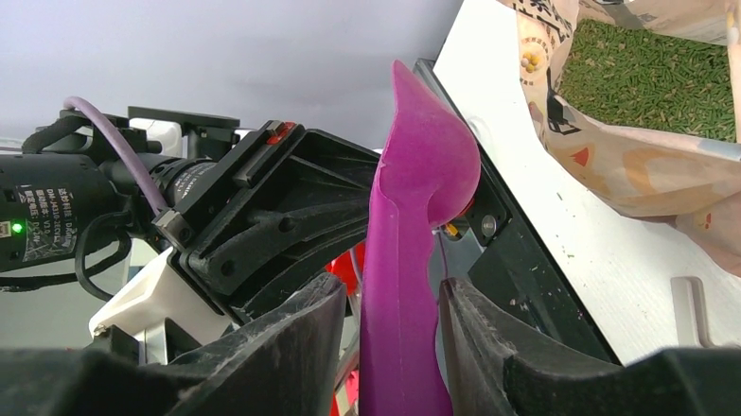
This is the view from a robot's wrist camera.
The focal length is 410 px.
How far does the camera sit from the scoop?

roughly 16.0 centimeters

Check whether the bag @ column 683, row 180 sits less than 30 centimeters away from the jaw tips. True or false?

true

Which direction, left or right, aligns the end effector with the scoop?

right

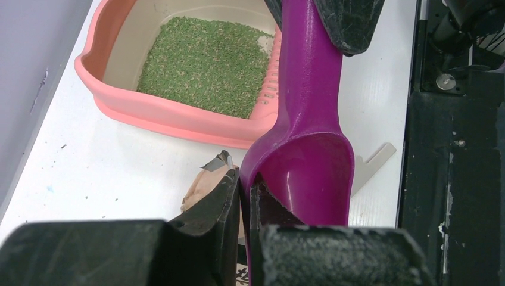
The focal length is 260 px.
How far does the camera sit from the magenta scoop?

roughly 14.4 centimeters

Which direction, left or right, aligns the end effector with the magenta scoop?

right

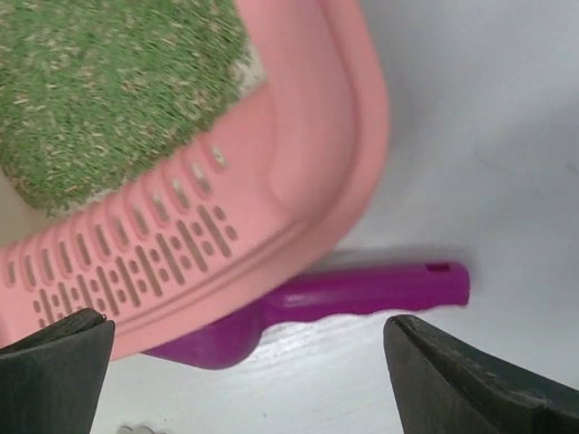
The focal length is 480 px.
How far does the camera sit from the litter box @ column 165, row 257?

roughly 21.5 centimeters

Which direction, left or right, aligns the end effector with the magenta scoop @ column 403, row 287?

right

